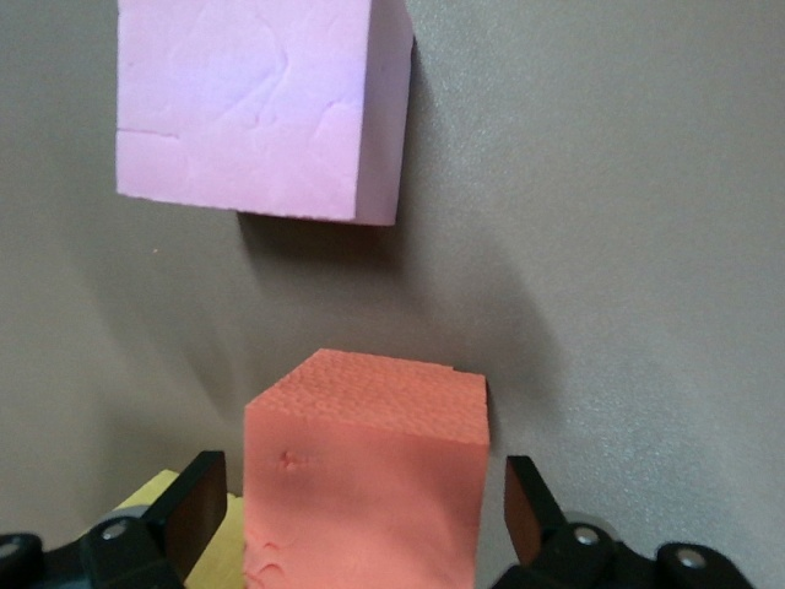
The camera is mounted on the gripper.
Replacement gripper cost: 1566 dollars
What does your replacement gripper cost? 1566 dollars
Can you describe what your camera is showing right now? I see my black gripper fingers on either side of an orange foam block, with a yellow piece partly hidden behind it and a pale pink-purple block further away on a grey surface.
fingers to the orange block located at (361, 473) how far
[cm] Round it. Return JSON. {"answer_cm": 6}
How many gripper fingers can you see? Two
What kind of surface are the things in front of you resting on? A plain grey surface
